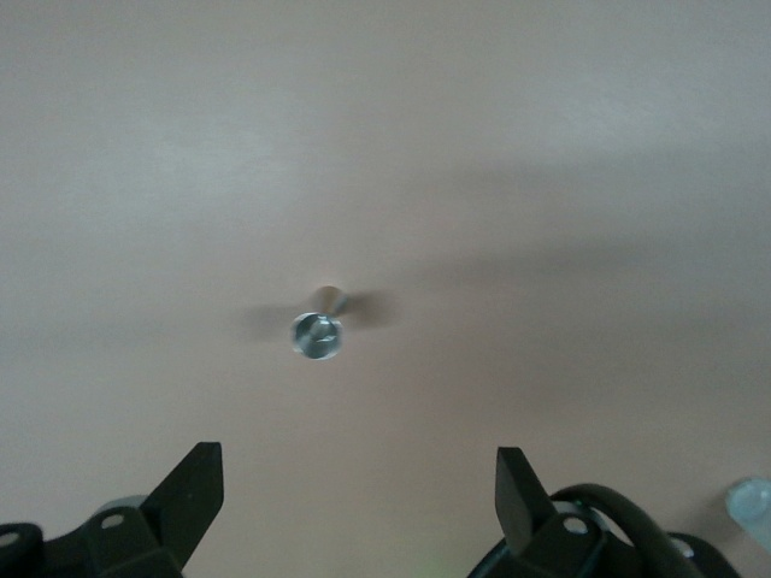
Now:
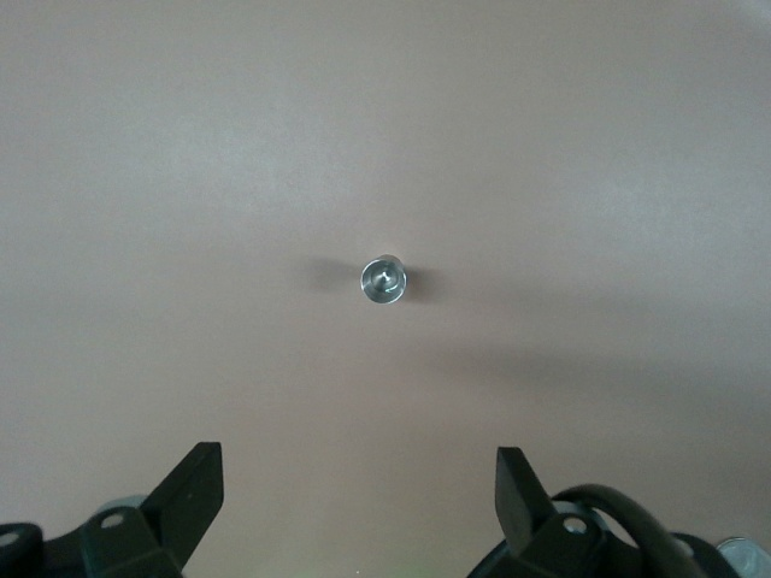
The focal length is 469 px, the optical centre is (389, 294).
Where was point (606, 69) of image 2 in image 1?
[516, 23]
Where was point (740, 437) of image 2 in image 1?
[735, 382]
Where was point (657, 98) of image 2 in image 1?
[580, 43]
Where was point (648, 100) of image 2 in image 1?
[571, 48]
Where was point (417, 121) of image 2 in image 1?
[318, 133]
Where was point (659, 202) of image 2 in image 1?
[606, 160]
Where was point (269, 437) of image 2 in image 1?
[255, 492]
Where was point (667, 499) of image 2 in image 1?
[672, 458]
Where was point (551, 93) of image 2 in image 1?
[460, 66]
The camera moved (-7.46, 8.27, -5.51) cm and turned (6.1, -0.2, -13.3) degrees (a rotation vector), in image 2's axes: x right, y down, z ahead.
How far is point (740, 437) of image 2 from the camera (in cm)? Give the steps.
In image 1: (735, 382)
Lens distortion: small
Corrected for the turn = (735, 382) rotated by (-6.1, 0.2, 13.3) degrees = (713, 516)
Parallax in y = 516 - 437 = 79 px
Pixels from centre = 516 - 294 = 222 px
Depth = (focal length × move down - pixels from centre × move ahead) / parallax = (469 × 8.27 - 222 × (-5.51)) / 79 = (3878.63 - (-1223.22)) / 79 = 5101.85 / 79 = 64.6 cm
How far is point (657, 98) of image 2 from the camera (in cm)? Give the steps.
In image 1: (580, 43)
Lens distortion: small
Corrected for the turn = (580, 43) rotated by (-6.1, 0.2, 13.3) degrees = (618, 151)
Parallax in y = 151 - 98 = 53 px
Pixels from centre = 151 - 294 = -143 px
Depth = (focal length × move down - pixels from centre × move ahead) / parallax = (469 × 8.27 - (-143) × (-5.51)) / 53 = (3878.63 - 787.93) / 53 = 3090.7 / 53 = 58.3 cm
